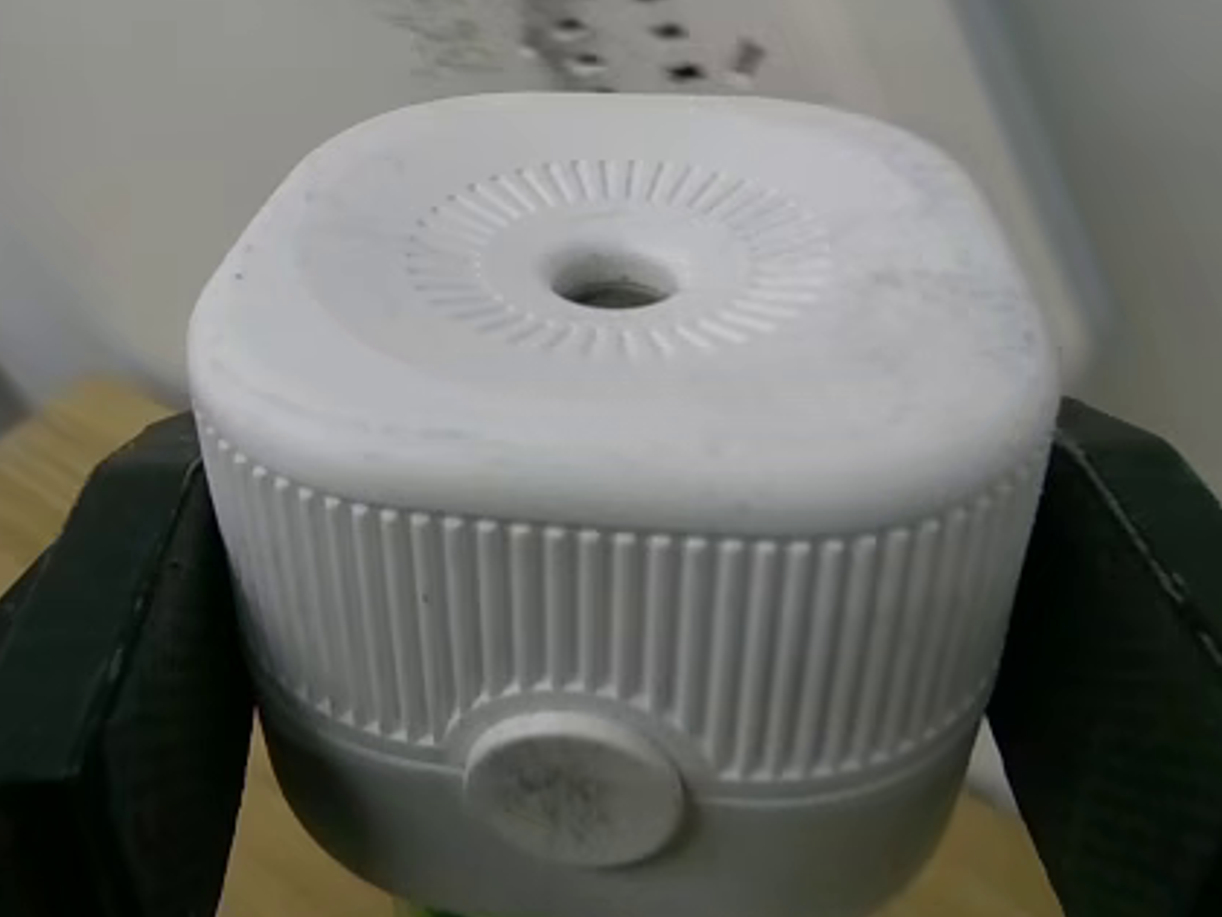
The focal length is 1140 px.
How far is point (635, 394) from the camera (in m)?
0.066
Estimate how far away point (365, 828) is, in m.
0.076
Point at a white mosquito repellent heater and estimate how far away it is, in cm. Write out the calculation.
Position in the image: (629, 414)
Endpoints: (207, 457), (1018, 559)
Span in the image = sqrt((1018 - 207)^2 + (559 - 457)^2) = 817 px
Physical span: about 5.0 cm
Depth = focal length * physical span / span in the image = 1140 * 5.0 / 817 = 7.0 cm
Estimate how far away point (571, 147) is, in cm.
9.9
